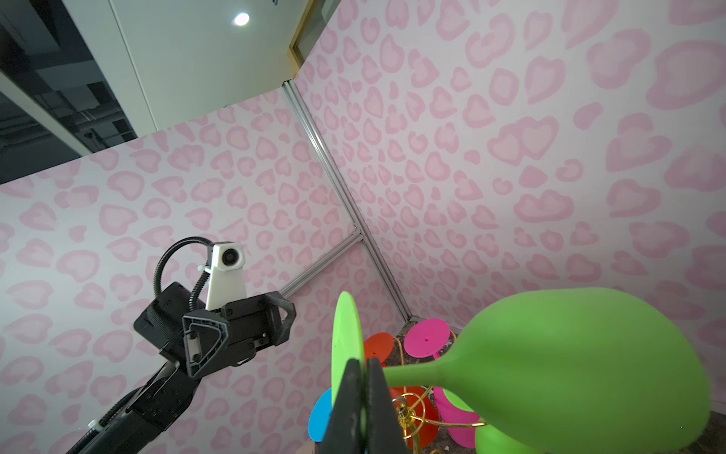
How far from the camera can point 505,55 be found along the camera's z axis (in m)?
0.432

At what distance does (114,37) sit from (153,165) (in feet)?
6.217

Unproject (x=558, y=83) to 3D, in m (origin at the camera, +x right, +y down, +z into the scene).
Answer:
(0.311, -0.214, 0.399)

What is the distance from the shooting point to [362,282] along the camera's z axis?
994 millimetres

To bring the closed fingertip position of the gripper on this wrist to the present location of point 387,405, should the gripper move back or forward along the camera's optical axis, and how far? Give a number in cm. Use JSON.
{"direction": "back", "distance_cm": 2.5}

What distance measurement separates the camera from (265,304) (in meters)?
0.344

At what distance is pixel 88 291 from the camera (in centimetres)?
60.1

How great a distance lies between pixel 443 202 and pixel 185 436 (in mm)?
904

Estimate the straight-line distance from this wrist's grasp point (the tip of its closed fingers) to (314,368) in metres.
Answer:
0.887

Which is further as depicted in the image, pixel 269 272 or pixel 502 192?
pixel 269 272

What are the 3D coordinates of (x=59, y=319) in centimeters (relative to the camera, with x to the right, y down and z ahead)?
(-68.2, 19.1, 57.3)

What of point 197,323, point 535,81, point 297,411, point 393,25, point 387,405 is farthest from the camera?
point 297,411

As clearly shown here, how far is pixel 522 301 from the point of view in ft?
0.422

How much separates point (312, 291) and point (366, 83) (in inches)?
24.85

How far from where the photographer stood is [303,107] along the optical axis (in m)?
0.882

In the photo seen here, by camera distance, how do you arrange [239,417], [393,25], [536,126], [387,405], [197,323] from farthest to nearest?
[239,417]
[393,25]
[536,126]
[197,323]
[387,405]

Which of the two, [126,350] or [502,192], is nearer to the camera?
[502,192]

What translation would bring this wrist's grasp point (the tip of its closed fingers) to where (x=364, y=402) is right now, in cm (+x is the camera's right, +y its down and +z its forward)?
(0.2, 0.0, -1.5)

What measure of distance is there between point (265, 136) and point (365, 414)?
2.934 ft

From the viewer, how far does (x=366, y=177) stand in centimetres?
84.5

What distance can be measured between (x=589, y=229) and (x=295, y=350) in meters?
0.830

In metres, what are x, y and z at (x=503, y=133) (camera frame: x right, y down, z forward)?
(0.275, -0.172, 0.492)

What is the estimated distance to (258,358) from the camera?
30.91 inches

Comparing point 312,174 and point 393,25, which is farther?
point 312,174

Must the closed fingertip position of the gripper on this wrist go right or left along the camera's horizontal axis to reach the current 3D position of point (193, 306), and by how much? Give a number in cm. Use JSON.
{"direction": "left", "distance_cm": 22.6}

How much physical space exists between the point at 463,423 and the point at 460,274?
17.14 inches

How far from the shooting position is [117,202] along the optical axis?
0.641 metres
